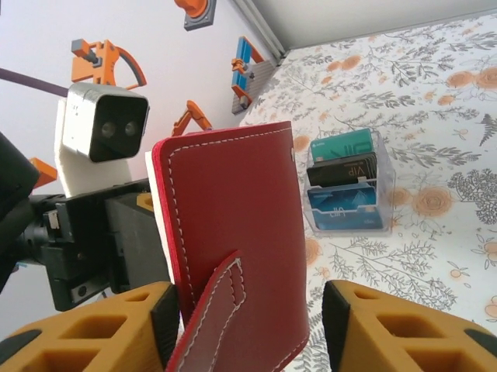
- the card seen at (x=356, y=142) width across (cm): 3.0
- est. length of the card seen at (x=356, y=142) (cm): 8.4
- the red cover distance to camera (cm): 10.4
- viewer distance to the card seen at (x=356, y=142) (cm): 40.1
